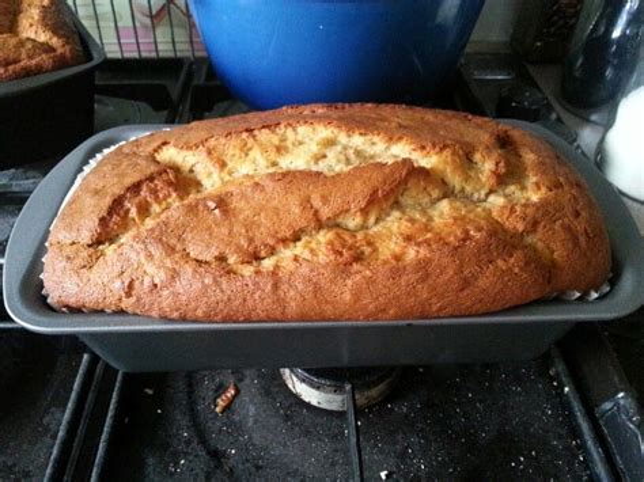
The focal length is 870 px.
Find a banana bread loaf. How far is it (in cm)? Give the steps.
Position in the image: (325, 219)
Endpoints: (52, 231), (598, 211)
Apparent size = √((598 − 52)² + (231 − 211)²) = 546 px
Real size ≈ 23.8 cm
Distance from the camera = focal length × real size ÷ apparent size = 870 × 23.8 ÷ 546 = 37.9 cm
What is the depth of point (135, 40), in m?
0.59
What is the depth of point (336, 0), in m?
0.42
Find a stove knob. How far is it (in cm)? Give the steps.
Position in the image: (522, 103)
Endpoints: (496, 103), (546, 103)
Apparent size = 546 − 496 = 50 px
Real size ≈ 3.0 cm
Distance from the camera = focal length × real size ÷ apparent size = 870 × 3.0 ÷ 50 = 52.2 cm
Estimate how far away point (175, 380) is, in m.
0.43
